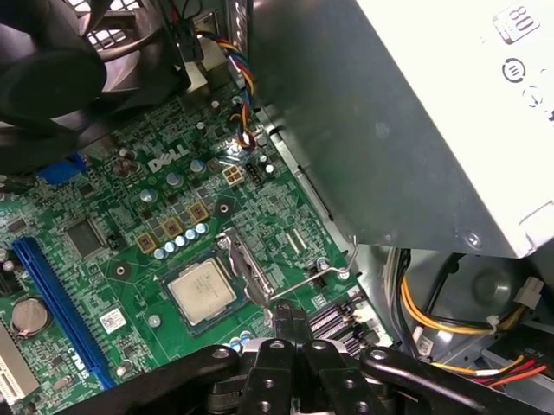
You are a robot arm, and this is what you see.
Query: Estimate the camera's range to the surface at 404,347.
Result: 8.6 in
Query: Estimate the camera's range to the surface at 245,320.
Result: 8.6 in
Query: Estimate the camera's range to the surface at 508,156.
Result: 3.4 in
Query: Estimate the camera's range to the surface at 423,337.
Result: 9.3 in
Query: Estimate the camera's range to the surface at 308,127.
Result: 6.9 in
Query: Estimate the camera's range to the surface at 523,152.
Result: 3.4 in
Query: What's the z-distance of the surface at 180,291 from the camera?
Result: 8.2 in
